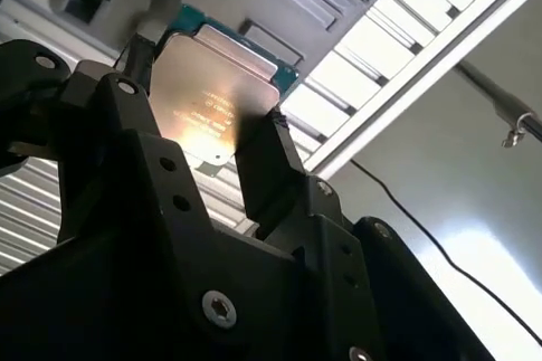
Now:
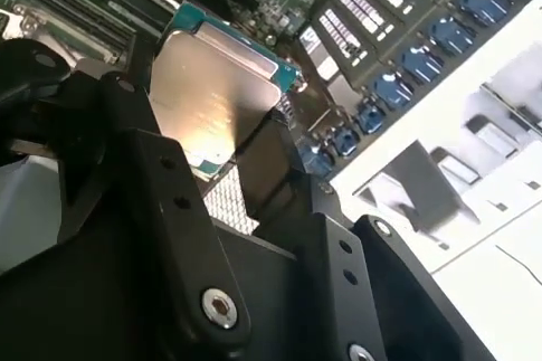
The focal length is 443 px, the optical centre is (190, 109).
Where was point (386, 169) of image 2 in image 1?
hidden
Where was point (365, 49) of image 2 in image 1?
out of view
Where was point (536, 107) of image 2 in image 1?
out of view
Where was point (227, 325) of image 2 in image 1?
on the gripper
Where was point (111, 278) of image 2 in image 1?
on the gripper
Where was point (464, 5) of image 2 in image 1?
out of view
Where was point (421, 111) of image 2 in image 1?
out of view
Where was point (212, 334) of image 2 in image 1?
on the gripper
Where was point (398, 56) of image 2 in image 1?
out of view
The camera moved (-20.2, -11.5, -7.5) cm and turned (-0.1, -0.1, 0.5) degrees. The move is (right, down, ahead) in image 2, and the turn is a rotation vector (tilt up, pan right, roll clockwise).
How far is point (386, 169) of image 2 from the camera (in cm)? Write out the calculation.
In image 1: hidden, so can't triangulate
Depth by eye ≈ 44.7 cm
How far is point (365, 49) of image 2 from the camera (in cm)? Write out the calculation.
In image 1: out of view, so can't triangulate
Depth by eye ≈ 26.5 cm
